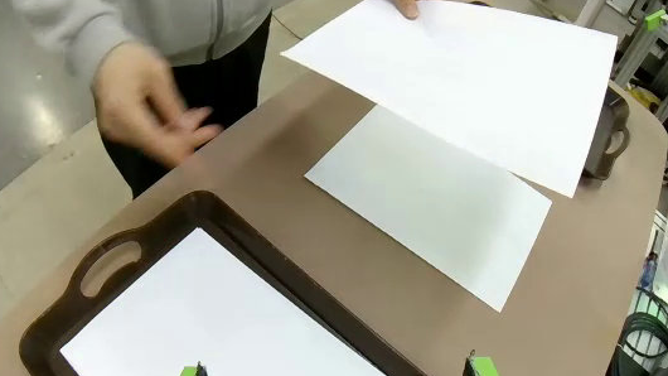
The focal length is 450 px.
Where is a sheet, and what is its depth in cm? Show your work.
Position in the image: (455, 208)
Opposite edges: (348, 134), (525, 256)
Apparent size = sqrt((525 - 348)^2 + (256 - 134)^2) = 215 px
Real size: about 29.2 cm
Distance = focal length * real size / apparent size = 450 * 29.2 / 215 = 61.1 cm
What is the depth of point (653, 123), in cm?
77.8
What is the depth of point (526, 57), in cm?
38.7
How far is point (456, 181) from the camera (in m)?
0.60
